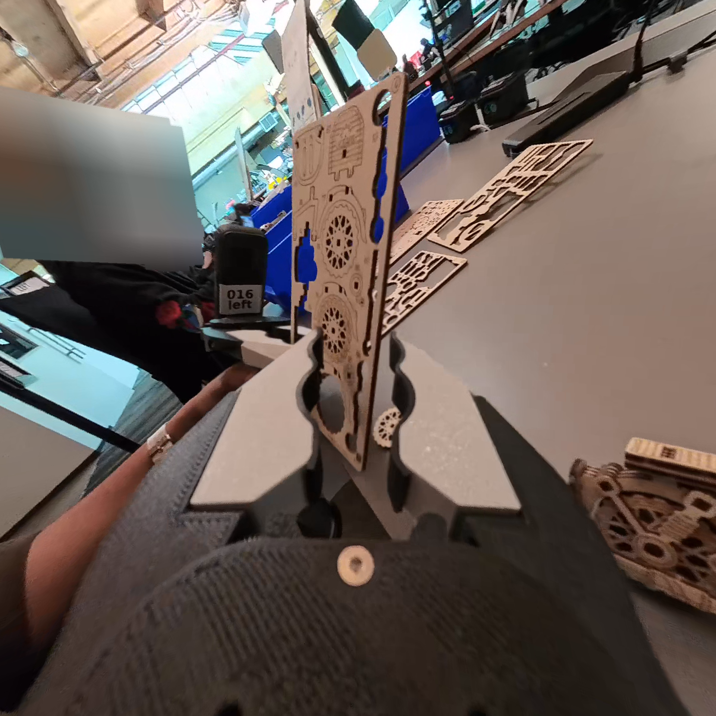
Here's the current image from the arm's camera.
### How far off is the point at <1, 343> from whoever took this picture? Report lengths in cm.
The point at <1, 343> sits about 338cm away.

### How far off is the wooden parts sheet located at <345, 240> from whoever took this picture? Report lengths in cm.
The wooden parts sheet located at <345, 240> sits about 14cm away.

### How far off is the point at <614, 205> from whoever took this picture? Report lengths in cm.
The point at <614, 205> sits about 25cm away.

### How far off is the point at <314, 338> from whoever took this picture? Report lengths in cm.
The point at <314, 338> sits about 12cm away.

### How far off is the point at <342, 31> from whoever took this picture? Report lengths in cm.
The point at <342, 31> sits about 213cm away.

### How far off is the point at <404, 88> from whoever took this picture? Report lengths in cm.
The point at <404, 88> sits about 11cm away.

